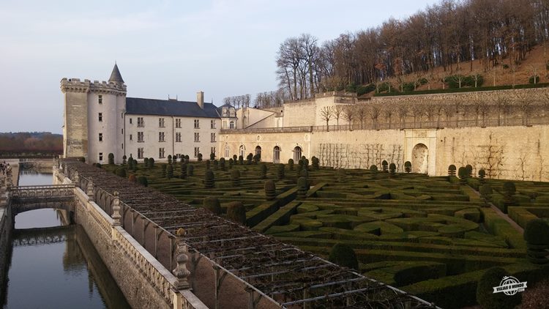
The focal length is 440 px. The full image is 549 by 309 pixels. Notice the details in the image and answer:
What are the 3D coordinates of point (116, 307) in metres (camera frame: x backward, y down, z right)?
(-14.41, 4.97, -5.14)

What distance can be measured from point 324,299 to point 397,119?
1515 inches

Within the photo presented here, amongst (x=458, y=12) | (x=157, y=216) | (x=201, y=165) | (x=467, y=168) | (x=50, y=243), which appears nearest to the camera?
(x=157, y=216)

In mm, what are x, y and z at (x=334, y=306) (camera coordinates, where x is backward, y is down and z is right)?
(-6945, 2382, 936)

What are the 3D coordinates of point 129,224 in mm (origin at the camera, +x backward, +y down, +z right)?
(-17531, 2768, -5724)

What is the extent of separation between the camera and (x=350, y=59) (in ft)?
219

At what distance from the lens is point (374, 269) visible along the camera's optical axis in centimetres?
1064

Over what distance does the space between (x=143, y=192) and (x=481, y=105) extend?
29.3 m

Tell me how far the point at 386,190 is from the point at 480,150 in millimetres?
11703

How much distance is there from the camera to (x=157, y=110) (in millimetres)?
55156

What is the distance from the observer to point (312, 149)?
152ft

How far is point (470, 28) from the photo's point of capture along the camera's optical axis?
2092 inches

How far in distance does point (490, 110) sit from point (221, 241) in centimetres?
3313

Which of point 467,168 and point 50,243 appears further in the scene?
point 467,168

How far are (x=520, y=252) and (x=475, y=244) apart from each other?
1.17 m

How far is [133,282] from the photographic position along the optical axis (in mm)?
13391

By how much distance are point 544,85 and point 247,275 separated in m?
39.2

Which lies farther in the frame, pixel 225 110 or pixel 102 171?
pixel 225 110

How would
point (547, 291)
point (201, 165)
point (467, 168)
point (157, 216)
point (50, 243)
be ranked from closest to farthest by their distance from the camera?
1. point (547, 291)
2. point (157, 216)
3. point (50, 243)
4. point (467, 168)
5. point (201, 165)

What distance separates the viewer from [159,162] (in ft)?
175

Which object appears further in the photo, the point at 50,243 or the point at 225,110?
the point at 225,110

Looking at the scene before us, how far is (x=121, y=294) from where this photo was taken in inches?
599

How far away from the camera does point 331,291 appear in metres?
7.66
